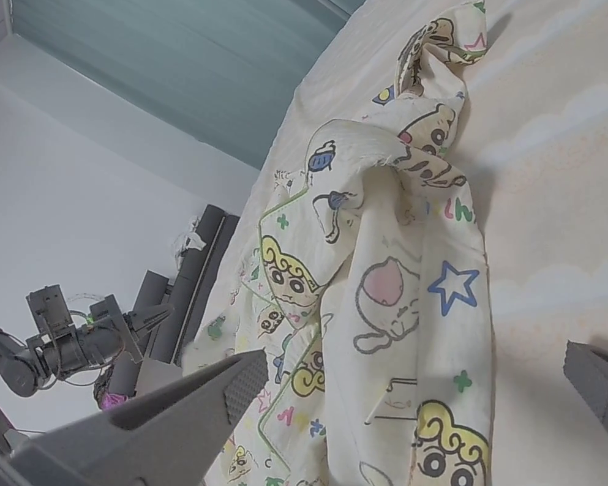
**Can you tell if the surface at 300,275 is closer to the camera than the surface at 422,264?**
No.

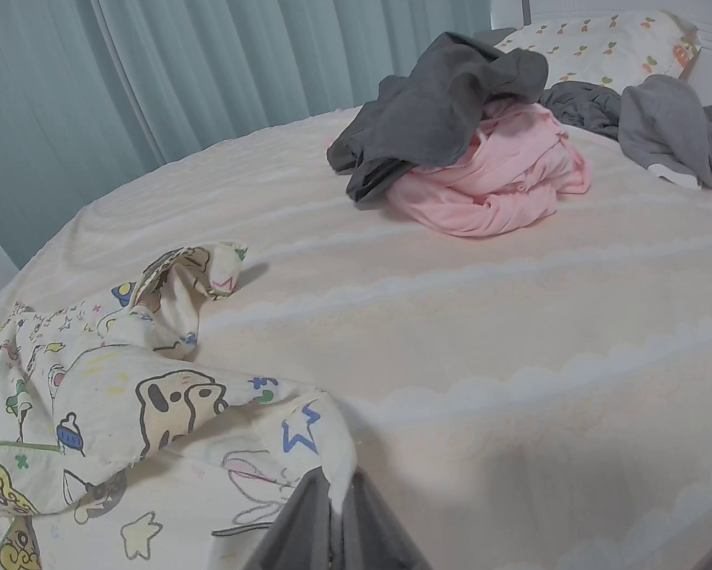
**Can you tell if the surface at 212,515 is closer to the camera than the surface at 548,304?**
Yes.

